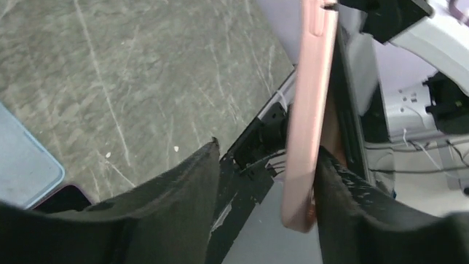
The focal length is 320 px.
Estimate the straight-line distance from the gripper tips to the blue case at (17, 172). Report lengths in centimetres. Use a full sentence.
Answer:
Distance from the claw tips to the blue case at (17, 172) is estimated at 34.4cm.
